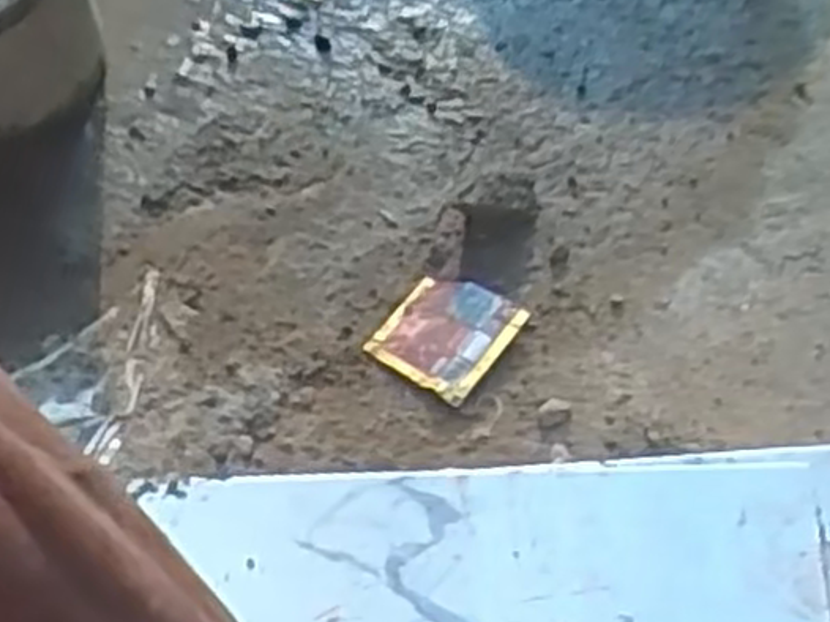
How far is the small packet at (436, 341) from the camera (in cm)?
81.6
